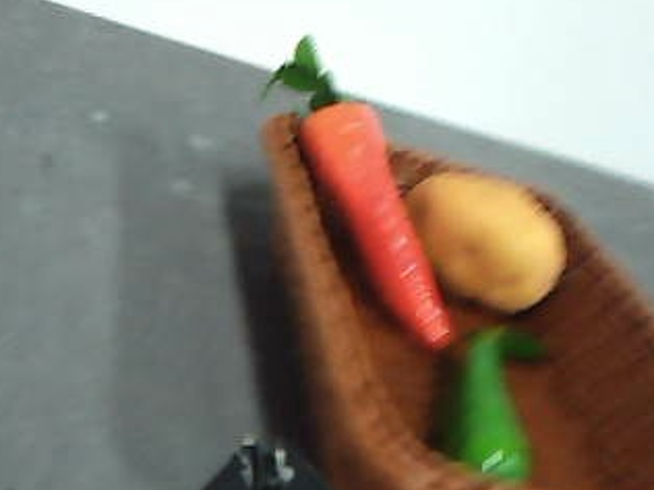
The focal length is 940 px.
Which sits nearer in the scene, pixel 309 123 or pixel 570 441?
pixel 570 441

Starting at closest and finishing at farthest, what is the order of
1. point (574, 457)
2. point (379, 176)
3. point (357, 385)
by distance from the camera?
point (357, 385), point (574, 457), point (379, 176)

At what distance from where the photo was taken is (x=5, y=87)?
0.548 metres

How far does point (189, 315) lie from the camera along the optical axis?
16.46 inches

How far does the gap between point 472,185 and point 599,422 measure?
137 millimetres

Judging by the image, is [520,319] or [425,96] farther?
[425,96]

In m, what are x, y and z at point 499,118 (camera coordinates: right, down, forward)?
(0.155, -0.114, 0.868)

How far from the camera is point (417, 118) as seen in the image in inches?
32.80

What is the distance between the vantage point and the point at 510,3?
2.661ft

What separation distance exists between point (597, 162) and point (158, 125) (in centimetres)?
48.6

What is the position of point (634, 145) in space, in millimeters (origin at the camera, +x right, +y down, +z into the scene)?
(289, -93, 918)

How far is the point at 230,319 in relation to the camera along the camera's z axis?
1.407 ft

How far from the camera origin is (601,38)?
848mm

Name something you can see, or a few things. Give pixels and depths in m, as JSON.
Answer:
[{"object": "carrot", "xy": [375, 211], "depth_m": 0.461}, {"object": "orange-yellow fruit", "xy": [487, 242], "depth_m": 0.484}]

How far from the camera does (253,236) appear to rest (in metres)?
0.508

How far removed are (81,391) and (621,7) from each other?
0.654m

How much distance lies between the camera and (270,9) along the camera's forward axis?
76.3 centimetres

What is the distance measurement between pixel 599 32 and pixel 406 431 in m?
0.563
